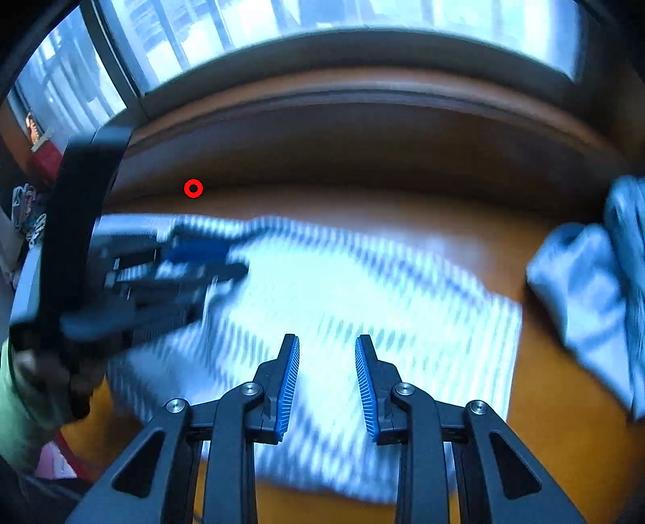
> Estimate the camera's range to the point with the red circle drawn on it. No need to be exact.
321 mm.
